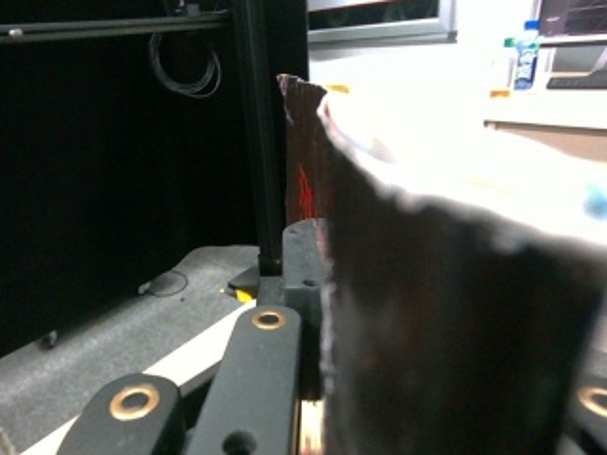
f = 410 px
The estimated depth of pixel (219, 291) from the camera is 1.8 m.
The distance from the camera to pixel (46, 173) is 1.2 m.
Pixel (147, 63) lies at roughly 1.3 m from the camera.
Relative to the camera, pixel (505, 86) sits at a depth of 1.3 m.
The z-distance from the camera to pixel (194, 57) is 1.4 m.
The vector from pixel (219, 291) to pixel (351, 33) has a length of 1.2 m.
